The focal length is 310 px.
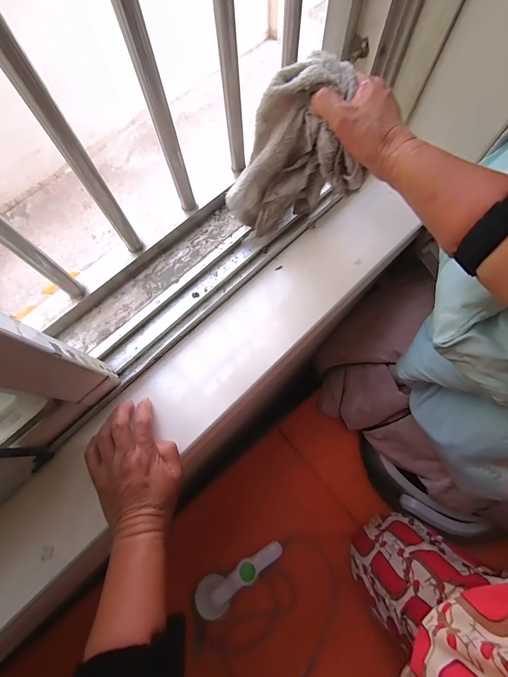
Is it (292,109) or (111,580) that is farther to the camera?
(292,109)

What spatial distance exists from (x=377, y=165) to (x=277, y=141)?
4.92 inches

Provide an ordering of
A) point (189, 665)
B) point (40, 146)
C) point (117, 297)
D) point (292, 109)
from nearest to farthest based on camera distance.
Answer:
1. point (292, 109)
2. point (117, 297)
3. point (189, 665)
4. point (40, 146)

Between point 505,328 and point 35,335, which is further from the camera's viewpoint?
point 505,328

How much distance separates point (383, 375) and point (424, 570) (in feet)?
1.090

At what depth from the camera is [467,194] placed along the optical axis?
256mm

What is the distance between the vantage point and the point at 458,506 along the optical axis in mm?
623

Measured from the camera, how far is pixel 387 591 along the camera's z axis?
533mm

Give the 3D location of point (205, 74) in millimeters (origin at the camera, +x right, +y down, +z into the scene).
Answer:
(-277, -1521, 1796)

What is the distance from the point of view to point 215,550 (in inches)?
26.99

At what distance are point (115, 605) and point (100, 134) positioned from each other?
2255 mm

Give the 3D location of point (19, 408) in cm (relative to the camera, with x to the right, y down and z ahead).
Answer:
(-23.7, 7.1, 31.6)

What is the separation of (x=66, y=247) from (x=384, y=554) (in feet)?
5.763

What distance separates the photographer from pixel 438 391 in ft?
1.749

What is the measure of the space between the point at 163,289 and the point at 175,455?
0.745ft

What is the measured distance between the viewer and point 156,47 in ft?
5.470

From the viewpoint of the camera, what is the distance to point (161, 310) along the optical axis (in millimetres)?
439

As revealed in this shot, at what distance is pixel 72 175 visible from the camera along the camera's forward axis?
1749mm

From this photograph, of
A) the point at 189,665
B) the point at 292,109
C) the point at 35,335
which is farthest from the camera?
the point at 189,665

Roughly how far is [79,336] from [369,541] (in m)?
0.641

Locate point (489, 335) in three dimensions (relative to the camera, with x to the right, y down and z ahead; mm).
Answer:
(279, -4, 370)

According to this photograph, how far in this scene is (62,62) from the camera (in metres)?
1.556

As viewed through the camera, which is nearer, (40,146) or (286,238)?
(286,238)
